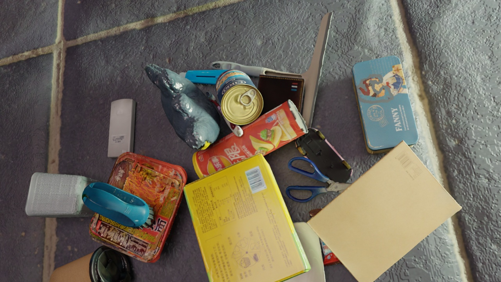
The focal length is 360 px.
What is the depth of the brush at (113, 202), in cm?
64.0
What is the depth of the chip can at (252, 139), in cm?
67.1
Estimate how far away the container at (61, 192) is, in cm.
75.6
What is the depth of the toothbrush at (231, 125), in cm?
69.9
